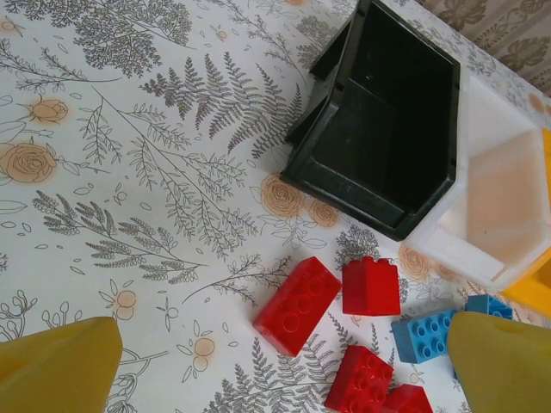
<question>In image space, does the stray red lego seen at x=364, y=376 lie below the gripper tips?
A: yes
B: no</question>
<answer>A: yes</answer>
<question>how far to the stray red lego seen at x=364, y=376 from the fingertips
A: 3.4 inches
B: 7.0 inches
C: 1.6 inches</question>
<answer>B: 7.0 inches</answer>
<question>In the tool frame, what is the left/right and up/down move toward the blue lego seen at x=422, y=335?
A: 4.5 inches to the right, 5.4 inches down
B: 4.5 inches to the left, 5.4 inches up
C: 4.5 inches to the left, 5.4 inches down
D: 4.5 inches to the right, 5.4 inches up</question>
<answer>A: 4.5 inches to the right, 5.4 inches down</answer>
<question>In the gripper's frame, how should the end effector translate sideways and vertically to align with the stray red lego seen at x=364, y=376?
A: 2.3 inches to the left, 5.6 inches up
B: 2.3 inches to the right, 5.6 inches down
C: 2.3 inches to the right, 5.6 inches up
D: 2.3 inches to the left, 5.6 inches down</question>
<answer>B: 2.3 inches to the right, 5.6 inches down</answer>
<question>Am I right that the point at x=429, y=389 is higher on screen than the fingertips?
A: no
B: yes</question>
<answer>A: no</answer>
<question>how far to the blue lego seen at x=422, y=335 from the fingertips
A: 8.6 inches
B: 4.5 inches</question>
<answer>A: 8.6 inches</answer>
